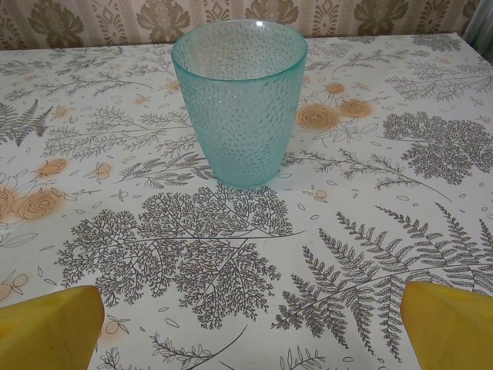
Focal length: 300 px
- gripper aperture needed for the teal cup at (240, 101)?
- 7 centimeters.
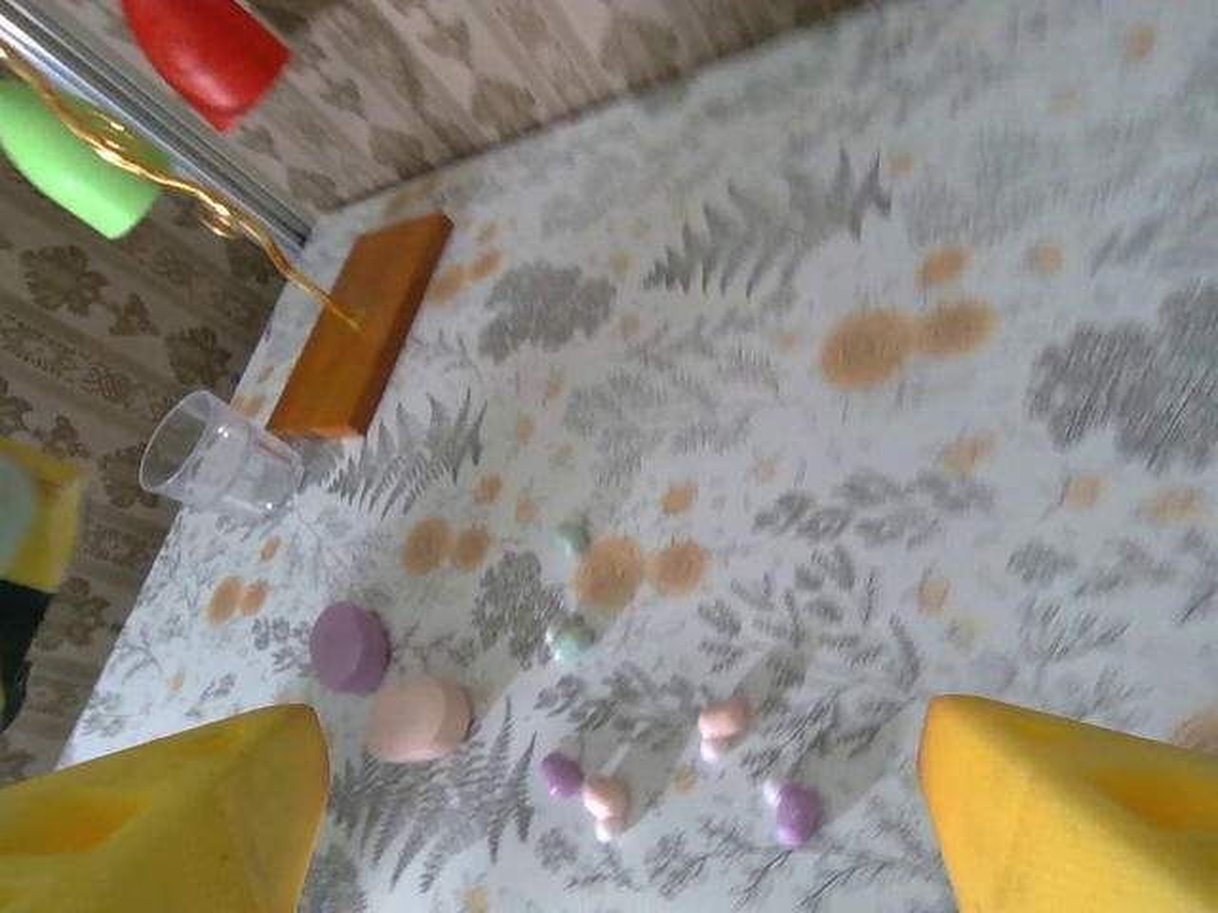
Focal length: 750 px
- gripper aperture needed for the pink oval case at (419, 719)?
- 6 centimeters.
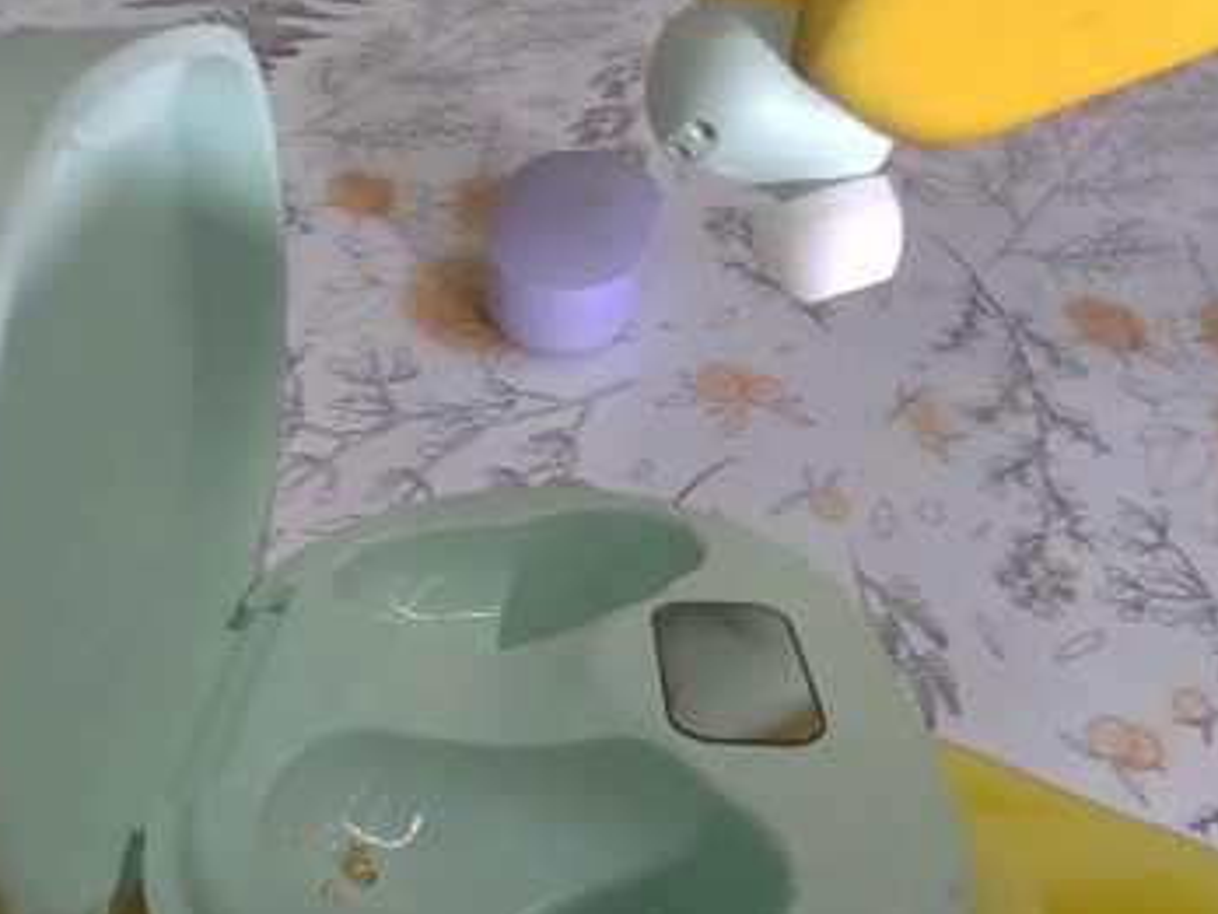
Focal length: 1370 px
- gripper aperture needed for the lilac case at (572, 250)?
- 4 centimeters.
